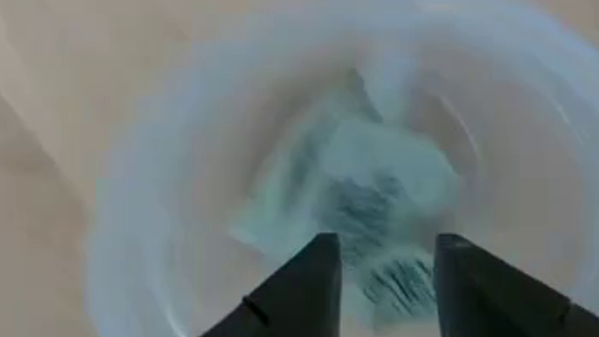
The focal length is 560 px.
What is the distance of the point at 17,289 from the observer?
15.9 cm

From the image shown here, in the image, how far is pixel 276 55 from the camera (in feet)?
0.457

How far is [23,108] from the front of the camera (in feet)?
0.472

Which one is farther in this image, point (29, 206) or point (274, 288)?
point (29, 206)

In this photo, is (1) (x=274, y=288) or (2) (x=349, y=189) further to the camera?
(2) (x=349, y=189)

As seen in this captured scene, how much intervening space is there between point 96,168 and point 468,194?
0.325 feet

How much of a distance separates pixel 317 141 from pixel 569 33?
0.070 m

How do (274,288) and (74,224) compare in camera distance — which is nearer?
(274,288)

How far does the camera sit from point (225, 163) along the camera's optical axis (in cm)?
14.8

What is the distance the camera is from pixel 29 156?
5.81 inches

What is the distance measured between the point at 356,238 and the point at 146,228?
0.188ft

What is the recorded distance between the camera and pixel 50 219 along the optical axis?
0.501ft

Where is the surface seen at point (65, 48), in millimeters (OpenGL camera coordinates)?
(-58, 30, -139)

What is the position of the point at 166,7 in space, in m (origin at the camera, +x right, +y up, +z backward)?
(-0.032, 0.039, -0.136)

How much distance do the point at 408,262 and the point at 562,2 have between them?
0.078m

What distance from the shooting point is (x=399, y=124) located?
14.2cm

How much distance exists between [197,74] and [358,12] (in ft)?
0.142

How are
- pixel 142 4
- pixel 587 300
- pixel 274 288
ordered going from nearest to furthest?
pixel 274 288 → pixel 142 4 → pixel 587 300

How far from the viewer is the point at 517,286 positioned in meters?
0.078

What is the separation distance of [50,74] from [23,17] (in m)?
0.015

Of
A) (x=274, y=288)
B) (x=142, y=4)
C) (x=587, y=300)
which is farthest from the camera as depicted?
(x=587, y=300)

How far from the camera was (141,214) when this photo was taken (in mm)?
152

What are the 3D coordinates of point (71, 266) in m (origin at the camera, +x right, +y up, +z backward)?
(-0.063, -0.027, -0.157)
